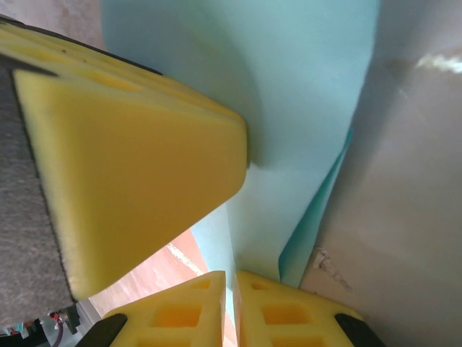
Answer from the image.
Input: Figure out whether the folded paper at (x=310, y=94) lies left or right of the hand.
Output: right
